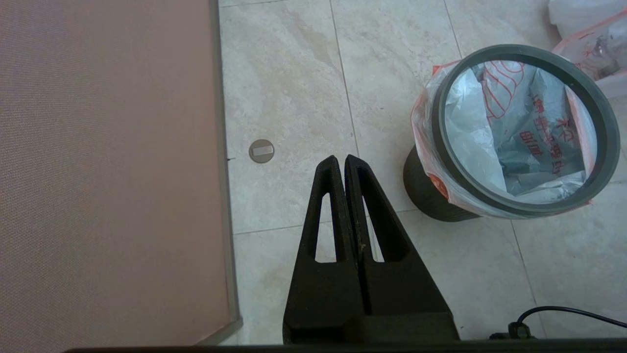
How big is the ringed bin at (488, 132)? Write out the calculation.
Actual span ≈ 27.9 cm
Opposite edges: (414, 135), (617, 128)
Apparent span = √((617 - 414)² + (135 - 128)²) = 203 px
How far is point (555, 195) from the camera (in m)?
0.45
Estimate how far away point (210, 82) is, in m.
0.69
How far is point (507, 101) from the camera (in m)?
0.51
